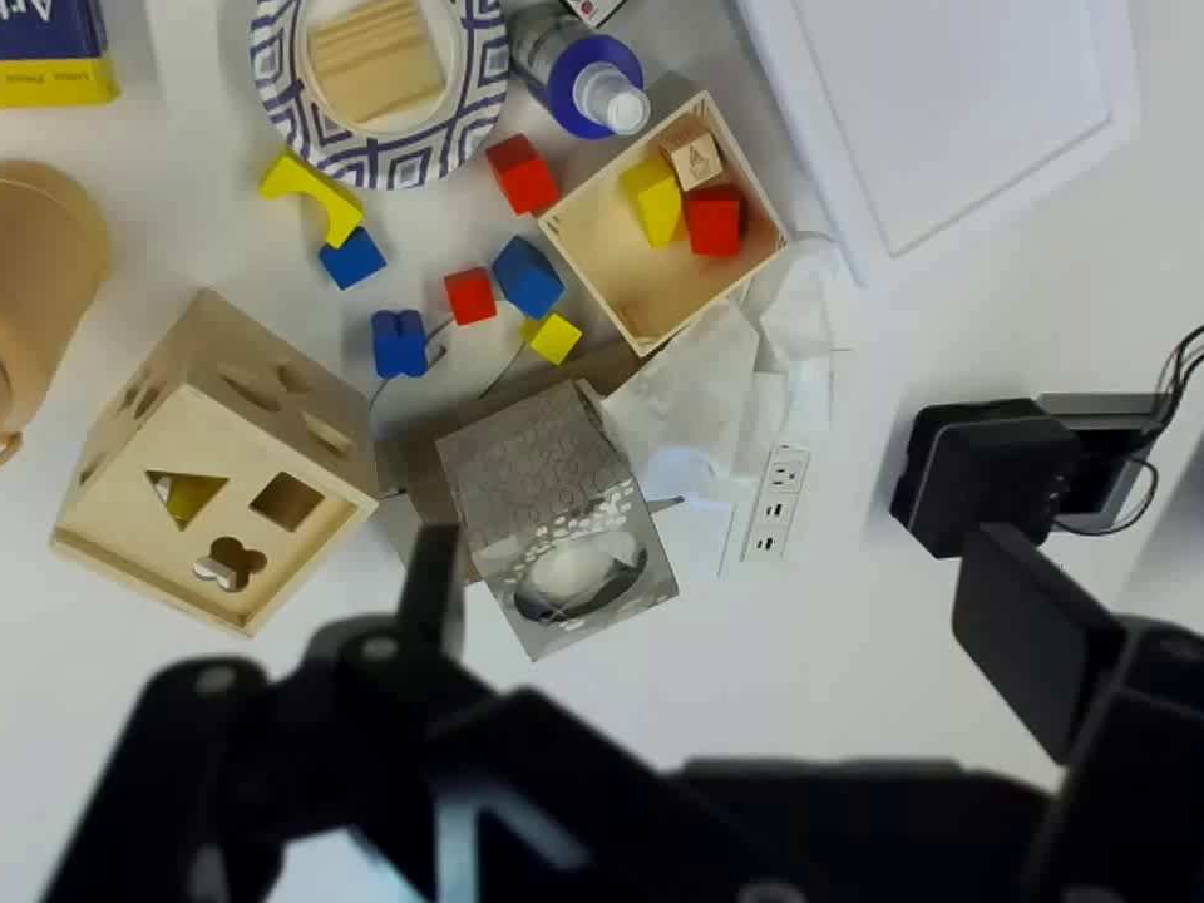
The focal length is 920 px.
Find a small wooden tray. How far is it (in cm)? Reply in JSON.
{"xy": [654, 286], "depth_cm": 69.0}
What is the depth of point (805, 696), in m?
1.01
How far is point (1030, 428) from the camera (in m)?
0.80
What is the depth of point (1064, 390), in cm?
84.8
